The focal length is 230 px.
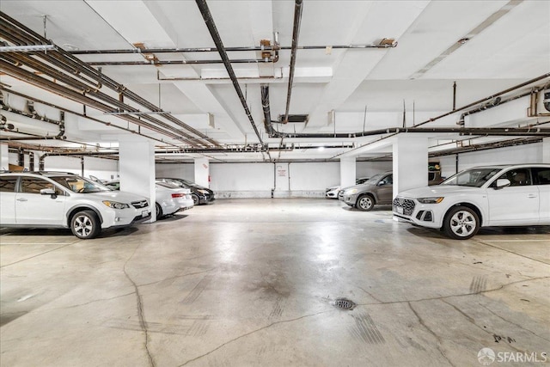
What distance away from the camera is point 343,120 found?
252 inches

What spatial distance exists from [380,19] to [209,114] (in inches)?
173

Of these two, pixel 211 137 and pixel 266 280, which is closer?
pixel 266 280

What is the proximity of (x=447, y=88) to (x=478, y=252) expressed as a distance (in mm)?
3063

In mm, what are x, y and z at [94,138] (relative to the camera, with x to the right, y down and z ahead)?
(-5925, -1471, 7723)

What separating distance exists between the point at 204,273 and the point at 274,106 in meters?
3.88

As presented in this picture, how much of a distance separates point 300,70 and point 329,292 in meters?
3.07

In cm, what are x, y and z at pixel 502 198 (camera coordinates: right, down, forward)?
(450, 29, 464)

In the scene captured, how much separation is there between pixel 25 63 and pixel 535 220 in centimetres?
849

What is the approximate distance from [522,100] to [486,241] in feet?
9.67

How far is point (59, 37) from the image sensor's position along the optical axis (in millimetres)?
2699

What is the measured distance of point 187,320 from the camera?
2154 mm

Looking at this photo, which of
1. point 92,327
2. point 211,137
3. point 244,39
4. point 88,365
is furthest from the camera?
point 211,137

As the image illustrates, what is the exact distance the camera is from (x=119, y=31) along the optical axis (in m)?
2.46

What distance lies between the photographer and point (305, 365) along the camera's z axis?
162 cm

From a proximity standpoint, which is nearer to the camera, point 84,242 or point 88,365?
point 88,365

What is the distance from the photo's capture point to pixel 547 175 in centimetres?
479

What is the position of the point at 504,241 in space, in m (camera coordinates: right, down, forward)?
(4.52, 1.14, 4.63)

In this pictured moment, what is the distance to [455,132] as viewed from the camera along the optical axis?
5637mm

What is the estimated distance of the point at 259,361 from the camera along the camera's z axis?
1.66 m

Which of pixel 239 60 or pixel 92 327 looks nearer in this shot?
pixel 92 327

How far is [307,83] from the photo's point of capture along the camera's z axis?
4.24 meters

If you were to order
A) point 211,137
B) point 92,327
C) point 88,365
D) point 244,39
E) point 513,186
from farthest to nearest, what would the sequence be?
point 211,137 → point 513,186 → point 244,39 → point 92,327 → point 88,365
